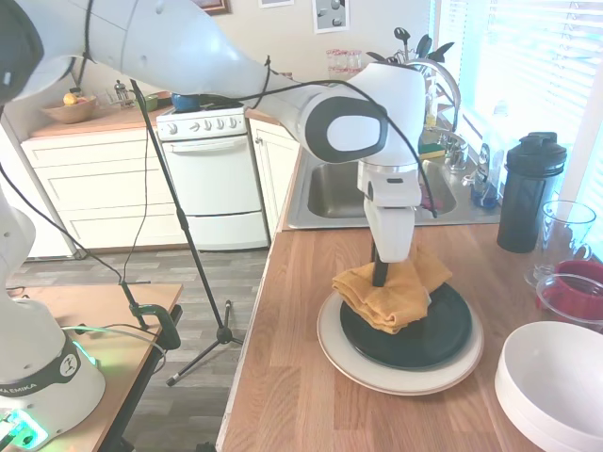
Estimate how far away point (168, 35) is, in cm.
36.6
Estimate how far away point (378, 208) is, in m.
0.496
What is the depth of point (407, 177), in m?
0.507
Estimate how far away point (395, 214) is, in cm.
48.8
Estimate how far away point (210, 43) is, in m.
0.402
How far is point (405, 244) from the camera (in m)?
0.494
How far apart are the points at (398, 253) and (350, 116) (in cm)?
19.4
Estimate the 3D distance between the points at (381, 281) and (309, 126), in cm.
30.3
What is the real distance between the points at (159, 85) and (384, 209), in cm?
31.5
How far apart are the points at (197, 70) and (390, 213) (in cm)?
29.4
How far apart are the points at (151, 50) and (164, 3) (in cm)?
4.7
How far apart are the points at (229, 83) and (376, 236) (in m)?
0.302
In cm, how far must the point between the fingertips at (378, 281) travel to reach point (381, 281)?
1.3
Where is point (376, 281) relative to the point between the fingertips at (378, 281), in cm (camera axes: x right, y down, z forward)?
-0.6, -0.2, -1.3
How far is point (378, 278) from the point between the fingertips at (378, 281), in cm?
1.9
